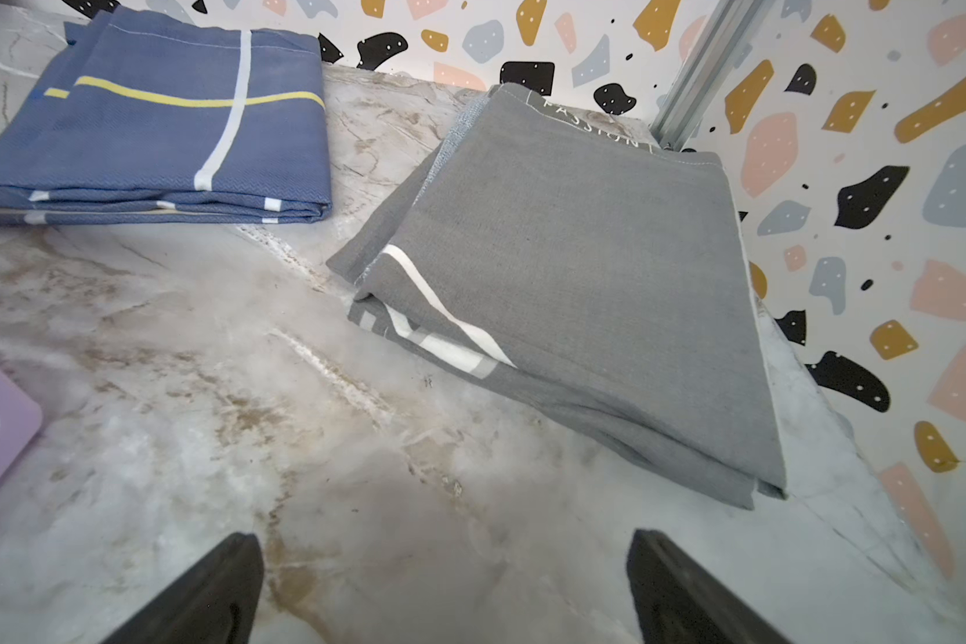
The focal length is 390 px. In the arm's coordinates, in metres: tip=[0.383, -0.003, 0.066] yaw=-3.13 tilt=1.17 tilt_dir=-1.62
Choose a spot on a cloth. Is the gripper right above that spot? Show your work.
Cloth: at (557, 271)
Where the gripper would land: (426, 590)
Error right in the image: about 0.061 m
Error up in the image: about 0.133 m
Image right, in the arm's axes = (cos(yaw), sin(yaw)) = (cos(-3.13), sin(-3.13)) = (-1.000, -0.012)
Image up, in the arm's axes = (-sin(yaw), cos(yaw)) = (0.012, -1.000)
Move = error right * image right + error up * image up = 0.061 * (-1.000, -0.012) + 0.133 * (0.012, -1.000) = (-0.059, -0.134) m
Goal = tip + move = (0.383, -0.003) + (-0.059, -0.134) = (0.324, -0.137) m
Distance to move = sqrt((-0.059)^2 + (-0.134)^2) = 0.146 m
Lined up (within 0.02 m)? 0.146 >= 0.02, so no
